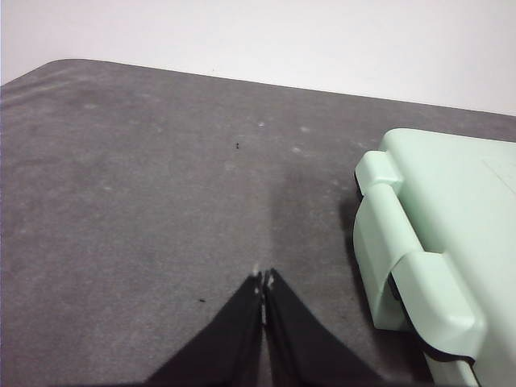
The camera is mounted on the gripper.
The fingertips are 4.5 inches off the tabletop.
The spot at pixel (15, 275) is 0.0 inches above the tabletop.
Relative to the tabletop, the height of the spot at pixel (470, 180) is 3.5 inches.
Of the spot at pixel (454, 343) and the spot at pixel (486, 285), the spot at pixel (486, 285) is higher.
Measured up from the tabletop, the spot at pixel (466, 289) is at 3.2 inches.
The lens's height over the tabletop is 8.1 inches.
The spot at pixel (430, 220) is 3.2 inches above the tabletop.
